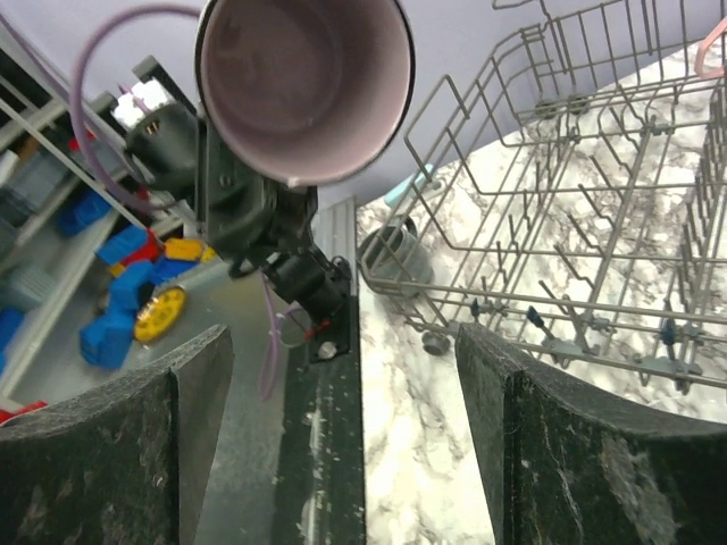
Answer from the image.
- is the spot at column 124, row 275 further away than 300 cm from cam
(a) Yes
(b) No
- (b)
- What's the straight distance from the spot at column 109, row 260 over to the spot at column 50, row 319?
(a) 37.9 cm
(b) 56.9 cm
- (a)
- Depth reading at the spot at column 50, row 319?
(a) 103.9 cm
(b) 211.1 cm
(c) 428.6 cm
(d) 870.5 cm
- (b)
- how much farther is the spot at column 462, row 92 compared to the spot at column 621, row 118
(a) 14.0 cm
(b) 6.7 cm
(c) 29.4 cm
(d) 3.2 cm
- (a)
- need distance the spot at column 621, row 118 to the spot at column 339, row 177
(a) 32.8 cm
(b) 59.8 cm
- (b)
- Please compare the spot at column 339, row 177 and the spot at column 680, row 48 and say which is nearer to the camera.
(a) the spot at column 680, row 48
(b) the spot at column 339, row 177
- (b)
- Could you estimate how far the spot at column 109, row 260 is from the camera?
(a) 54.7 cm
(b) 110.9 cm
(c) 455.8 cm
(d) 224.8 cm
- (d)
